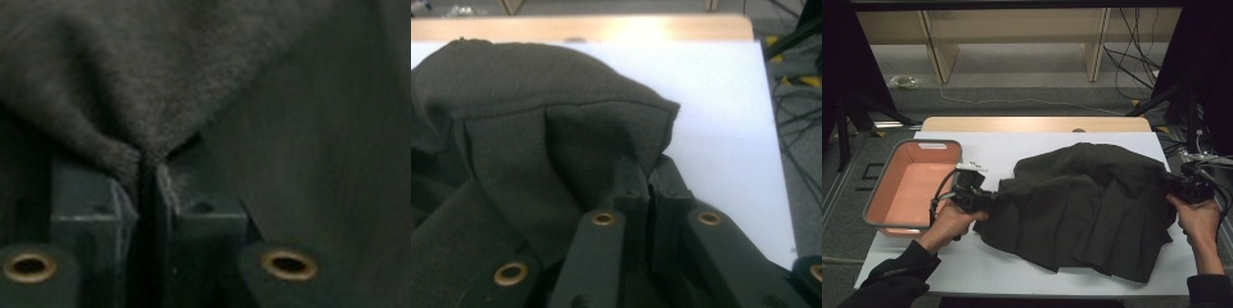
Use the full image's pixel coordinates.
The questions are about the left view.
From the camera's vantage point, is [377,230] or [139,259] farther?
[377,230]

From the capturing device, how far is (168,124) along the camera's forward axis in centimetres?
9.5

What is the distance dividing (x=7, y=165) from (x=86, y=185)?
0.029 metres

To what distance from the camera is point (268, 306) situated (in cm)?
6.8

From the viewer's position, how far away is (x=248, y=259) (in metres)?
0.076

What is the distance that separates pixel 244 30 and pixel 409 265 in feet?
0.531

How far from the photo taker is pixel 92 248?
0.260ft

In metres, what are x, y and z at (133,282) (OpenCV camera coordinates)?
(-0.010, 0.018, 0.090)

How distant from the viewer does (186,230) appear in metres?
0.079

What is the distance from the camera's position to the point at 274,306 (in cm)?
6.8

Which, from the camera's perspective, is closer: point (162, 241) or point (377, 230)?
point (162, 241)

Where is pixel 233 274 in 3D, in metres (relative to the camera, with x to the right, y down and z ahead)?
(0.003, 0.013, 0.074)

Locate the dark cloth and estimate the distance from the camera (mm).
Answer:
[151, 4], 113 mm

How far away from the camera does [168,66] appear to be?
0.103m

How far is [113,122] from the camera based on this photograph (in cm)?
9.3

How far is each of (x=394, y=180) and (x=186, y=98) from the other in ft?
0.565
